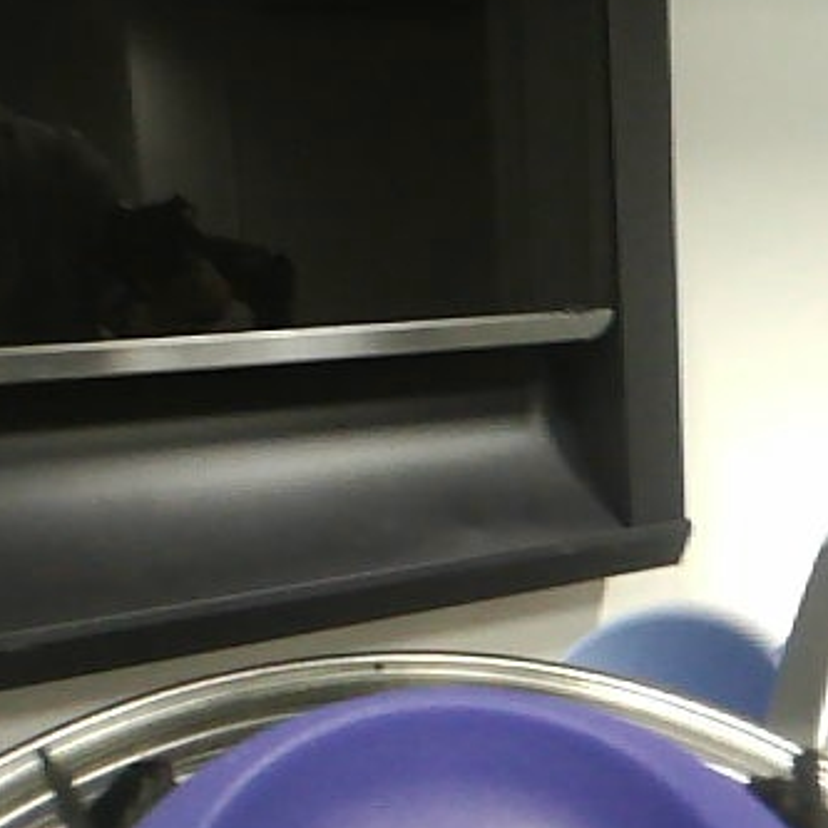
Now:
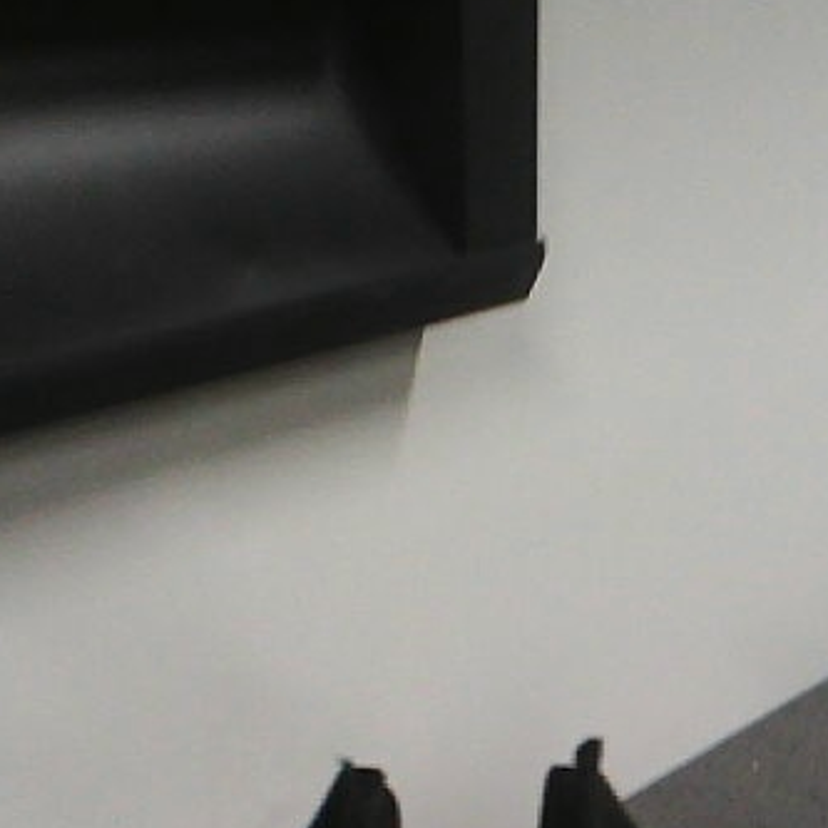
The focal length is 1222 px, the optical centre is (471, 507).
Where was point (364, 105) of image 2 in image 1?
[558, 427]
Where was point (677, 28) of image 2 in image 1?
[806, 370]
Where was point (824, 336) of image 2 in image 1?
out of view
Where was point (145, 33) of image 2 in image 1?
[411, 384]
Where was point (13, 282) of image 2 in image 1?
[317, 540]
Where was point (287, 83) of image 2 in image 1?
[504, 413]
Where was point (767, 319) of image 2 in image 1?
out of view
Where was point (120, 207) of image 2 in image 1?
[388, 494]
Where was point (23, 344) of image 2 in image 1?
[321, 581]
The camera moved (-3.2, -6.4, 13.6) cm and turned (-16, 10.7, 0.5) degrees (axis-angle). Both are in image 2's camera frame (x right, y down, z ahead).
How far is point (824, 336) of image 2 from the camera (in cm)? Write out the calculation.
Match in image 1: out of view, so can't triangulate
Estimated depth ≈ 68.0 cm
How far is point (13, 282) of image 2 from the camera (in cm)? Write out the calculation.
Match in image 1: (317, 540)
Lens distortion: small
Without the rotation = (317, 540) rotated by (16, -10.7, -0.5) degrees = (65, 187)
Disparity in y = 187 - 282 = -95 px
Pixels from centre = 187 - 507 = -320 px
Depth = (focal length · move down - pixels from centre · move ahead) / disparity = (1222 · (-6.4) - (-320) · 13.6) / (-95) = (-7820.8 - (-4352)) / (-95) = -3468.8 / (-95) = 36.5 cm
